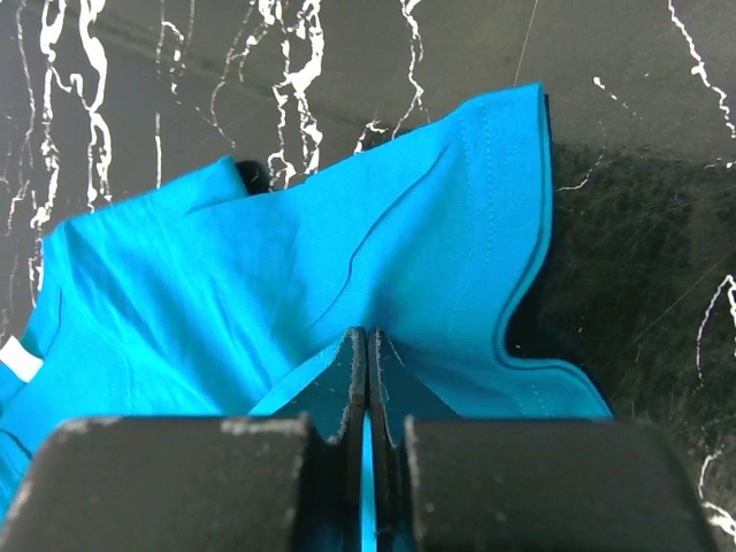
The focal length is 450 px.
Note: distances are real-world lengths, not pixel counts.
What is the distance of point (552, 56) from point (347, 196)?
74mm

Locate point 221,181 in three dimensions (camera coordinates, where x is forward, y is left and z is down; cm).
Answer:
(18.0, 6.1, -4.0)

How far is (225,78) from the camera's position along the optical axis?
182 millimetres

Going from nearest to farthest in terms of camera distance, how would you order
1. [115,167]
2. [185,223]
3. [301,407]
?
[301,407] < [185,223] < [115,167]

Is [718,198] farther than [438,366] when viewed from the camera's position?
No

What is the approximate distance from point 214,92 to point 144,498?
18.8 centimetres

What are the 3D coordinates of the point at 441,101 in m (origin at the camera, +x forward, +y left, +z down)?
(0.138, -0.021, -0.055)

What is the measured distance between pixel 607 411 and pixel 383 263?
0.08 metres

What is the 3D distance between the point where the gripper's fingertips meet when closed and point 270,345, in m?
0.04

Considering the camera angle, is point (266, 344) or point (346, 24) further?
point (266, 344)

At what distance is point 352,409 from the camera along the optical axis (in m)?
0.08

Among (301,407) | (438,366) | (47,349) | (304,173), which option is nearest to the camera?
(301,407)

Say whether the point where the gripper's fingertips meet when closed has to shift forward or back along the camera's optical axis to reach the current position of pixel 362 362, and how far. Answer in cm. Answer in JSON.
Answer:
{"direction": "back", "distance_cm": 3.7}

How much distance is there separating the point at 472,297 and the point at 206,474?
11.1 cm

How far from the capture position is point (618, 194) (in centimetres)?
11.7

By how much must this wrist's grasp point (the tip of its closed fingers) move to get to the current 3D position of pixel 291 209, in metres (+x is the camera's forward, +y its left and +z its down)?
(0.018, 0.028, -0.046)

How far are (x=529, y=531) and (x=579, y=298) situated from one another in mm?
107

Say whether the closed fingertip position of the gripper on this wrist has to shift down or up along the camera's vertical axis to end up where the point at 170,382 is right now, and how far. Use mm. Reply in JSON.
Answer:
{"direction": "down", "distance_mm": 28}

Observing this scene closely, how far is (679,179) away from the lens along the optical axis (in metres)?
0.11

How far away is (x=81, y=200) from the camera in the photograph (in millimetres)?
244

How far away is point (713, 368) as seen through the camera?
0.11m

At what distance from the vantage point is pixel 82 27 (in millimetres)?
229

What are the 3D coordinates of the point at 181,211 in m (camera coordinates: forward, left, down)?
(0.190, 0.081, -0.030)

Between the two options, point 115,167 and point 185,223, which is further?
point 115,167

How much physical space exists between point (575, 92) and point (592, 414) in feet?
0.29

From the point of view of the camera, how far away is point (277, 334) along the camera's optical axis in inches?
6.71

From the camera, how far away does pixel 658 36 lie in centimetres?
10.9
